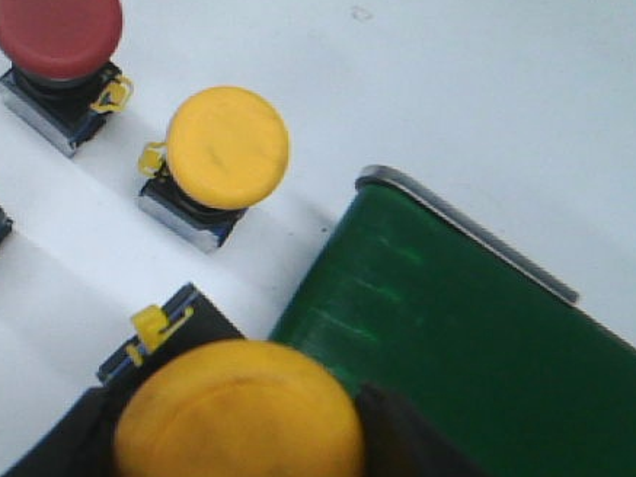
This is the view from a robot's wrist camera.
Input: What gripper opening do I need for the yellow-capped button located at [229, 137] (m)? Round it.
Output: That'd be about 0.04 meters.
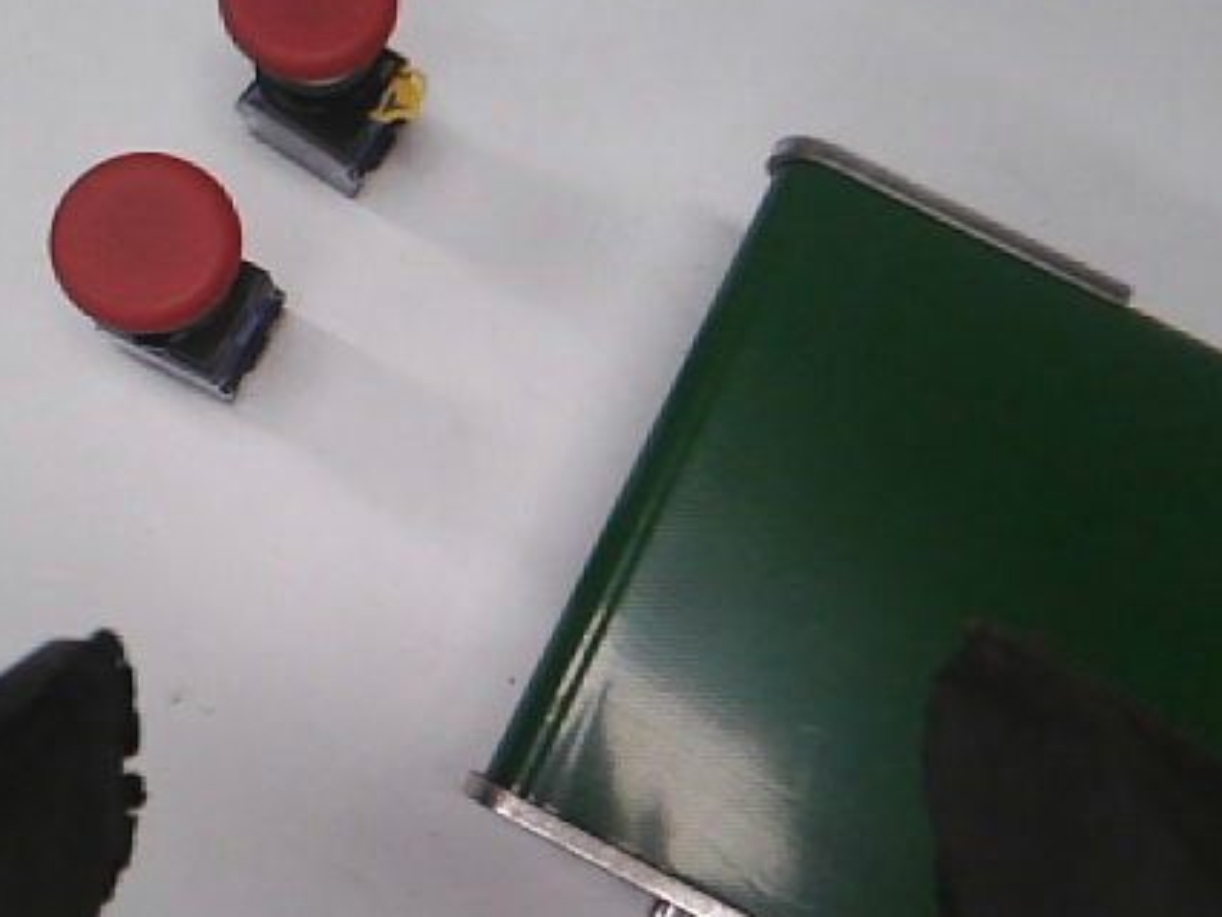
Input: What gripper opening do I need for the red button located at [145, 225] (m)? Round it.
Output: That'd be about 0.04 meters.
